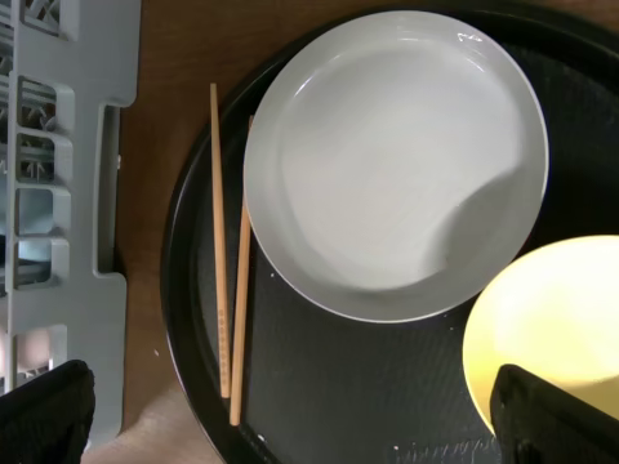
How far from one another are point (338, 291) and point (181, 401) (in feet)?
0.621

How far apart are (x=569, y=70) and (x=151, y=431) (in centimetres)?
42.2

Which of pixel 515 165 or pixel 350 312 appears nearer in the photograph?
pixel 515 165

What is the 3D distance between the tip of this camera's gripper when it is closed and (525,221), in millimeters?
183

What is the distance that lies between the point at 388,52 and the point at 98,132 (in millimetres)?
238

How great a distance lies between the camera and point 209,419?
0.328 meters

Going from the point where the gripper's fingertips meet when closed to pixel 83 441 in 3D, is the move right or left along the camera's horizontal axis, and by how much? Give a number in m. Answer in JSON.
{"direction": "left", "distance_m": 0.046}

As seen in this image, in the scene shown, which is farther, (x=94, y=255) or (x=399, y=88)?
(x=94, y=255)

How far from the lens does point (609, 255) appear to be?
20.6 cm

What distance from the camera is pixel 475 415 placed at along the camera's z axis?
258 millimetres

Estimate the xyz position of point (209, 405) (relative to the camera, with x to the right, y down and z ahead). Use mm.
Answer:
(-81, 140, 333)

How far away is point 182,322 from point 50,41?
23.6 centimetres

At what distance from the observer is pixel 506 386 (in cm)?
9.1

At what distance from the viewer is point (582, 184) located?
23.0cm

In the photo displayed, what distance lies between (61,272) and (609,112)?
38.5 centimetres

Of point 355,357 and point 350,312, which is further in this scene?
point 355,357

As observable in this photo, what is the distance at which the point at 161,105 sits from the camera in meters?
0.359

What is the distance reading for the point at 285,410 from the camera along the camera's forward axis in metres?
0.314

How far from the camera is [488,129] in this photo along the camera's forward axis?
247 millimetres

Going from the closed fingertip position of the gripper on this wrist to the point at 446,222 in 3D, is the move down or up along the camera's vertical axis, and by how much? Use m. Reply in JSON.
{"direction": "up", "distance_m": 0.041}

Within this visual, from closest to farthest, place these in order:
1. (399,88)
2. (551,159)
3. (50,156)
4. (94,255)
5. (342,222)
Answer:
(551,159), (399,88), (342,222), (50,156), (94,255)

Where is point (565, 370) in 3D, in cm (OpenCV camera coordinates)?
(14.1, 7.6, 23.5)

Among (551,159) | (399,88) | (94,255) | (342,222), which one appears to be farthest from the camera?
(94,255)

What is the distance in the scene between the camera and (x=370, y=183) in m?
0.278

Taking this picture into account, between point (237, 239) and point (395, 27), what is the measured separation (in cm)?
18.2

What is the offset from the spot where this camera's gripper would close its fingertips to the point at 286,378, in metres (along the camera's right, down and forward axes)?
(-0.013, 0.075, 0.218)

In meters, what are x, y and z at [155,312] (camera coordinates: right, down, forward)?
(-0.139, 0.073, 0.371)
